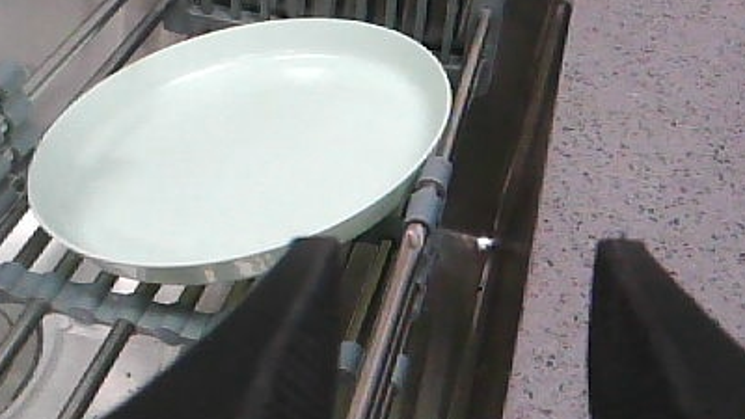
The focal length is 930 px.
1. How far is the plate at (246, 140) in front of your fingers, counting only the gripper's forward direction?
about 29.0 centimeters
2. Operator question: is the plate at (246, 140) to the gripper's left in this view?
yep
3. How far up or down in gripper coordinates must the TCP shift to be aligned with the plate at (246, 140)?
down by 11.3 centimeters
